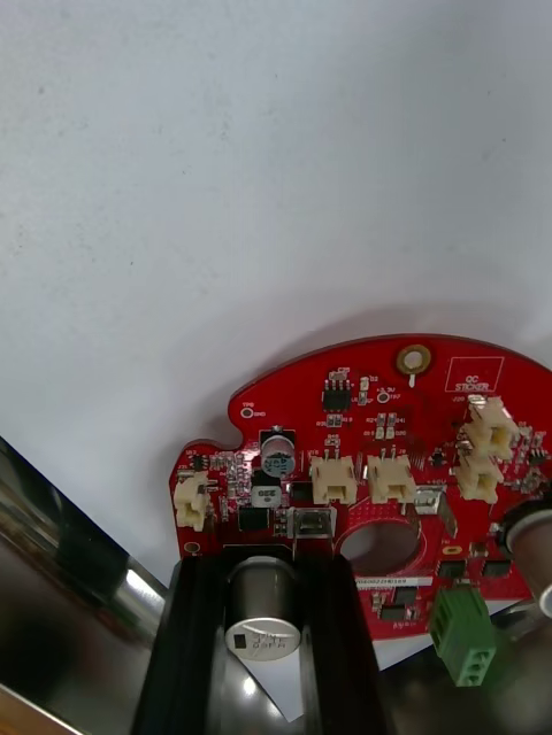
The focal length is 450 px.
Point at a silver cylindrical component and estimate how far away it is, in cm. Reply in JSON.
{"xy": [261, 603], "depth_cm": 9.0}
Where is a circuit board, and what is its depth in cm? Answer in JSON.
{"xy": [397, 461], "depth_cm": 9.0}
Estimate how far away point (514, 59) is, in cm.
7.5
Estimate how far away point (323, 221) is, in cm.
8.3
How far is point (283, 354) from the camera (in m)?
0.093
